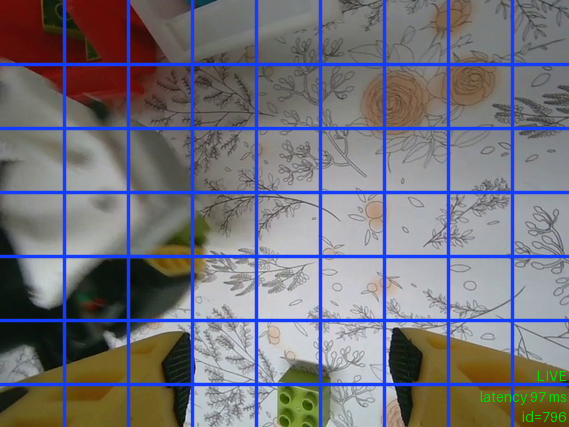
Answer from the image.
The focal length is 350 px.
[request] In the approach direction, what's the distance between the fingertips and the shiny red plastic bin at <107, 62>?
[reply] 19.0 centimetres
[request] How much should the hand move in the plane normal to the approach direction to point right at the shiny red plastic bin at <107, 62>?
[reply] 12.4 centimetres left / 6.6 centimetres up
